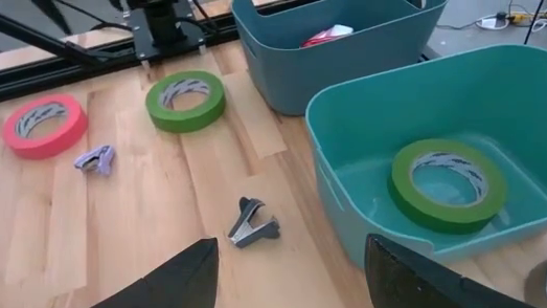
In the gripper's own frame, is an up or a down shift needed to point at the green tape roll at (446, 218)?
down

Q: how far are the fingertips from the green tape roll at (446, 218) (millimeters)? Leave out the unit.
298

